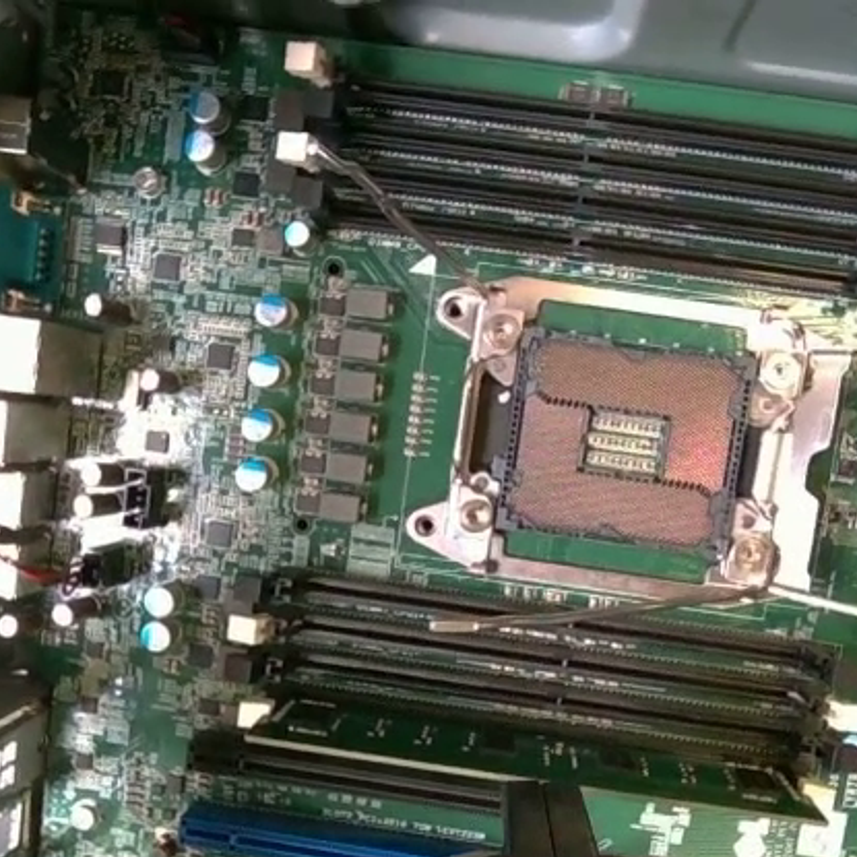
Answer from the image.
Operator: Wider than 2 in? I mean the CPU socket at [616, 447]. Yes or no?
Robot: Yes.
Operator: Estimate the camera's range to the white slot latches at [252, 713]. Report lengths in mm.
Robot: 198 mm.
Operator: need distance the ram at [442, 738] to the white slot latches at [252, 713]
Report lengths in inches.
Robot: 1.8 in.
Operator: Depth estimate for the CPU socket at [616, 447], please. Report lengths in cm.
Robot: 20.8 cm.
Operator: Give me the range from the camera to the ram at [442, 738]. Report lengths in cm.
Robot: 20.0 cm.
